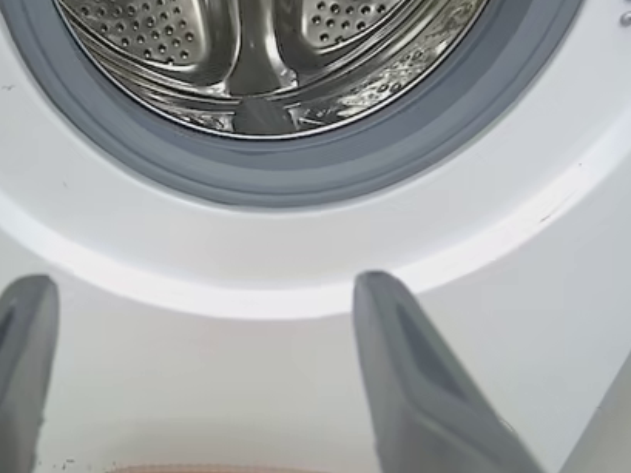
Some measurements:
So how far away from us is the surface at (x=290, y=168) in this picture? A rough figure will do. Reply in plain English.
The camera depth at the surface at (x=290, y=168) is 502 mm.
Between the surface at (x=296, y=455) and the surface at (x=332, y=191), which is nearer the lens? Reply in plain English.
Weighing the surface at (x=332, y=191) against the surface at (x=296, y=455) for camera distance, the nearer is the surface at (x=332, y=191).
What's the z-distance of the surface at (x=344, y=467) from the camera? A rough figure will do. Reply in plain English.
The distance between the lens and the surface at (x=344, y=467) is 642 mm.
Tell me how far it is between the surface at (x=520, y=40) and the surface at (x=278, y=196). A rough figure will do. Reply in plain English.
As the crow flies, the surface at (x=520, y=40) to the surface at (x=278, y=196) is 176 mm.
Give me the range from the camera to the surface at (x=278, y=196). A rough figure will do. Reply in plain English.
The camera depth at the surface at (x=278, y=196) is 505 mm.
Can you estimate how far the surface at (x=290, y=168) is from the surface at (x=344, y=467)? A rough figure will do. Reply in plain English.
The direct distance between the surface at (x=344, y=467) and the surface at (x=290, y=168) works out to 282 mm.
